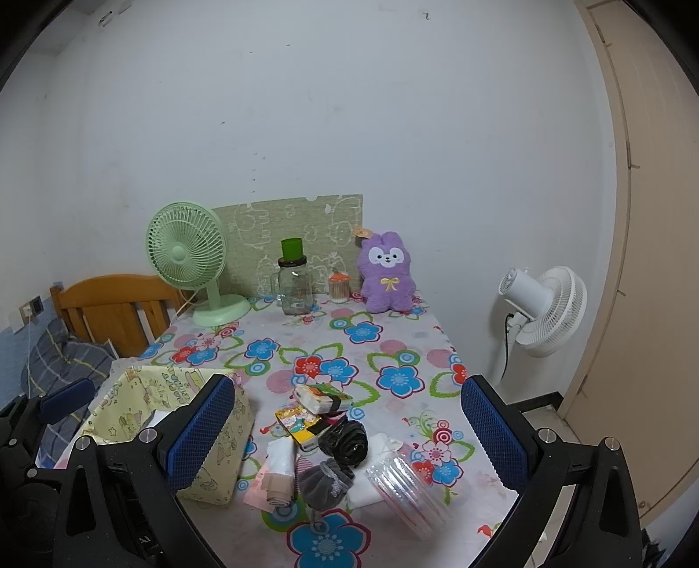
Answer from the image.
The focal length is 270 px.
How far from the camera would you say pixel column 237, row 360 is? Measure in mm. 496
Checking: how far is pixel column 348, row 474 from my camera right now? Measure in mm. 234
What's the spatial distance between pixel column 237, row 360 and pixel column 293, row 489? Measure in mm. 320
what is distance of pixel column 360, row 399 to the camera
Measure in mm. 394
Tell me the distance from the viewpoint to pixel column 455, row 473. Measure in mm. 251
I'm wondering how far pixel column 455, row 473 is from pixel column 338, row 510. Measure in mm. 146
I want to know how far pixel column 348, row 474 is from pixel column 360, row 399. Measure in mm. 162
Which is farther from the spot the photo was taken from, pixel column 145, row 280 or pixel column 293, row 489? pixel column 145, row 280
